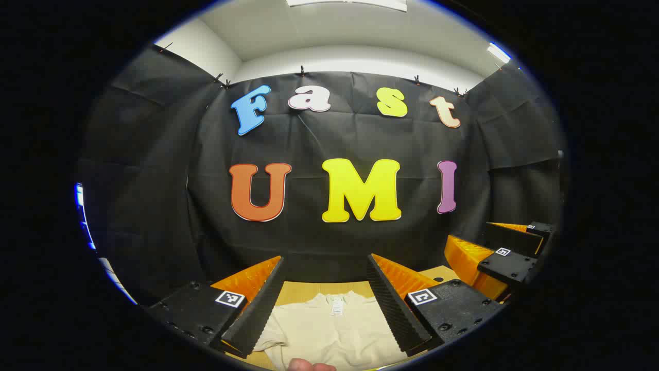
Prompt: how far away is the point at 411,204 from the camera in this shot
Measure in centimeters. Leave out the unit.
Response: 68.3

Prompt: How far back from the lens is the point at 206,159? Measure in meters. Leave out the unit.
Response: 0.650

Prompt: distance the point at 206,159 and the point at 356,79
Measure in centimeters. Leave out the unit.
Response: 93.2

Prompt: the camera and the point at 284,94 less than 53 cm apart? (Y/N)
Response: N.

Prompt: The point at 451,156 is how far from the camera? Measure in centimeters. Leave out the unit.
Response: 69.7

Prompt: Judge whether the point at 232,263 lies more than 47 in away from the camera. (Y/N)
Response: N.

